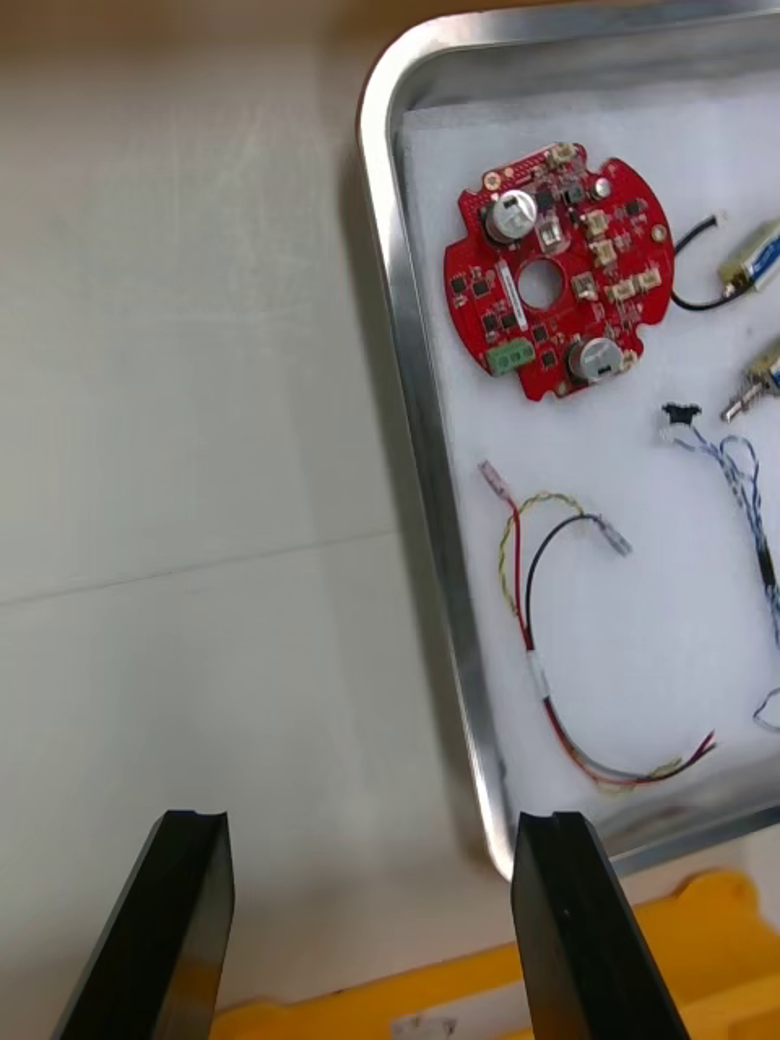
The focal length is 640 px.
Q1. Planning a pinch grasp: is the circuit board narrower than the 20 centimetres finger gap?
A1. Yes.

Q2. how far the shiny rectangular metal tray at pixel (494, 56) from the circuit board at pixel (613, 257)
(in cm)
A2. 8.6 centimetres.

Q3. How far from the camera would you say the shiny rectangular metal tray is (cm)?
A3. 22.9 centimetres.

